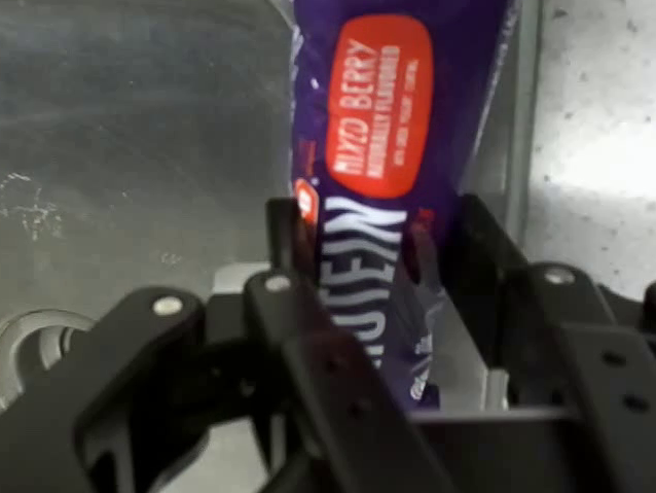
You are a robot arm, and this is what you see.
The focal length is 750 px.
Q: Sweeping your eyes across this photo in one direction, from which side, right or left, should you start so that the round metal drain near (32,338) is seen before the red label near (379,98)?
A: left
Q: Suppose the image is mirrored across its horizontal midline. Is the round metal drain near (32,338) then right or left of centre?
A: left
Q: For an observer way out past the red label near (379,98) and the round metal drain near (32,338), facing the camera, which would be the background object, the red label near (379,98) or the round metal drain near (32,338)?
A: the red label
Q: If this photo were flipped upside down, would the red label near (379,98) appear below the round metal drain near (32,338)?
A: yes
